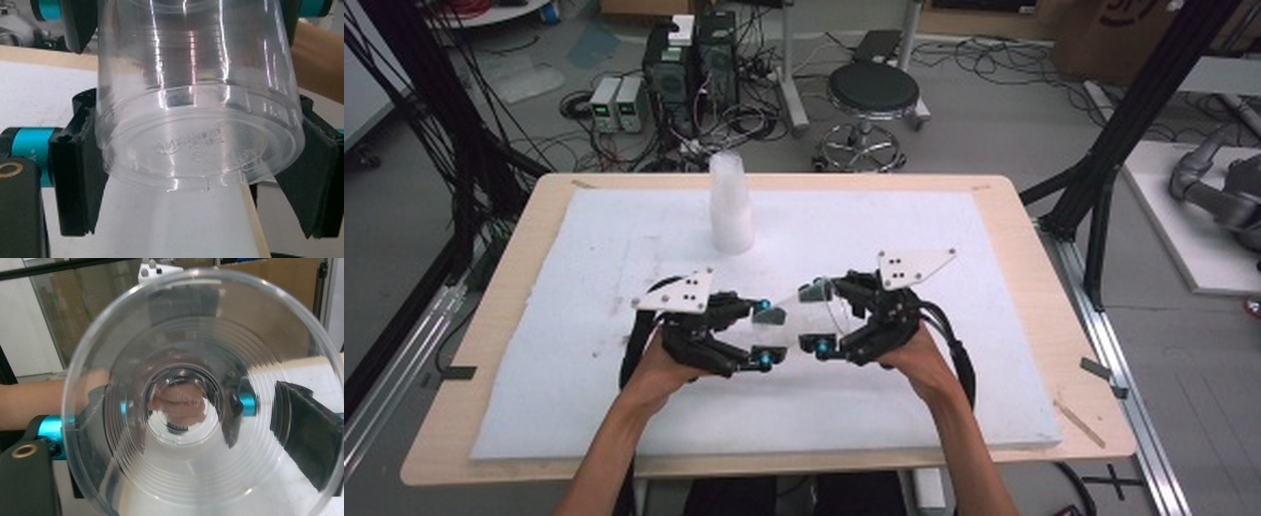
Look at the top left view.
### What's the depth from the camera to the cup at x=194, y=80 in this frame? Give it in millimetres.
approximately 81 millimetres

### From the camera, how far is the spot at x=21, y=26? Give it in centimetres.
approximately 185.4 centimetres

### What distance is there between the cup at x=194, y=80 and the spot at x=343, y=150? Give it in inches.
approximately 1.5 inches

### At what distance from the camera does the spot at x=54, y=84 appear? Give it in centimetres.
approximately 45.2 centimetres

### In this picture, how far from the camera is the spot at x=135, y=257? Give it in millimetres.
approximately 243 millimetres

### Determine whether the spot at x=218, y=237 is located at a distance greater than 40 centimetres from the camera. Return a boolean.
false

